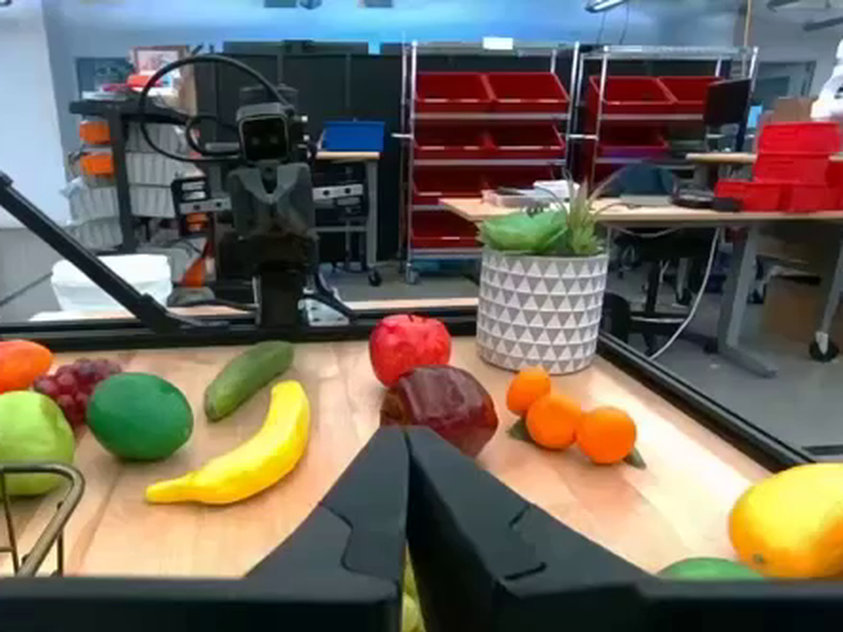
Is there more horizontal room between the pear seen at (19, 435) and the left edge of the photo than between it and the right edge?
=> No
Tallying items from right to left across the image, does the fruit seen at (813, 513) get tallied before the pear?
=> Yes
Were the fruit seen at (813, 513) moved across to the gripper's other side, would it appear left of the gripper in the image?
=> Yes
